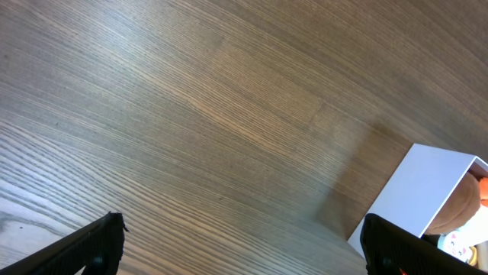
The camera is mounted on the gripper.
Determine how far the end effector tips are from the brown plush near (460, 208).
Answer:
approximately 35.3 cm
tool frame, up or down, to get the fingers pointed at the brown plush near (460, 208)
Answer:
down
